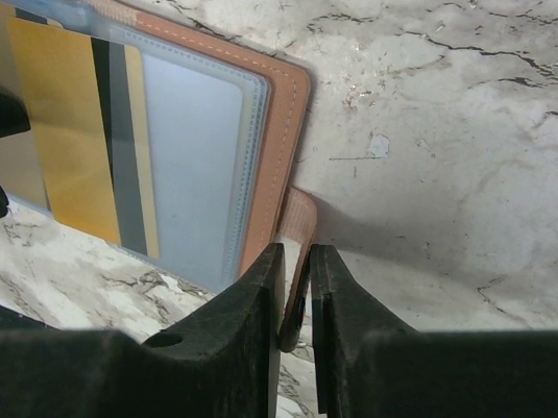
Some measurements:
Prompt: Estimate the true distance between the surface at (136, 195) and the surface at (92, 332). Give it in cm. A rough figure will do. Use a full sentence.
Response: Measured point to point, the surface at (136, 195) and the surface at (92, 332) are 15 centimeters apart.

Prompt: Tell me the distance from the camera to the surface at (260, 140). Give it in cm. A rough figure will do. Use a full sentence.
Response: The z-distance from the camera to the surface at (260, 140) is 15 centimeters.

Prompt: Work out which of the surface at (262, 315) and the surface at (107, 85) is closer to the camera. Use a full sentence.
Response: Between the surface at (262, 315) and the surface at (107, 85), the lens is nearest to the surface at (262, 315).

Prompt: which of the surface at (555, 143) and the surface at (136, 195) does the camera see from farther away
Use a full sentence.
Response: Between the surface at (555, 143) and the surface at (136, 195), the one lying at greater depth is the surface at (136, 195).

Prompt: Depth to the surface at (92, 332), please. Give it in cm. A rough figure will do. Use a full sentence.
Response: In this image, the depth of the surface at (92, 332) is roughly 4 centimeters.

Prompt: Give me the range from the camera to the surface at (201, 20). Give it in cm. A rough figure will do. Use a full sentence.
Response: In camera coordinates, the surface at (201, 20) has a depth of 14 centimeters.

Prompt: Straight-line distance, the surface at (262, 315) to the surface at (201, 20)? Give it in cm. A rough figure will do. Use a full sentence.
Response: As the crow flies, the surface at (262, 315) to the surface at (201, 20) is 9 centimeters.

